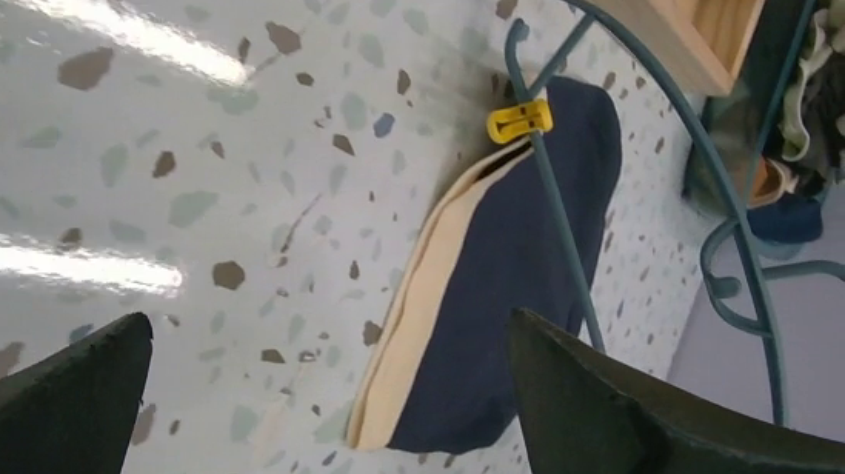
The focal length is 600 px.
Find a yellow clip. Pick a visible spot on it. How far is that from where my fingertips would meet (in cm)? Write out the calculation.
Where the fingertips would meet: pixel (329, 319), depth ≈ 14.8 cm
Yellow clip: pixel (514, 122), depth ≈ 35.0 cm
Forward = object depth - fingertip depth = 35.0 - 14.8 = 20.2 cm
Right of the fingertips ≈ 9.7 cm
Down from the fingertips ≈ -8.2 cm
Total distance = √(forward² + right² + down²) = √(20.2² + 9.7² + (-8.2)²) = 23.9 cm
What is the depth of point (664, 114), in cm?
57.5
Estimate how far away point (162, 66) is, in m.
0.242
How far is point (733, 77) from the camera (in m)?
0.525
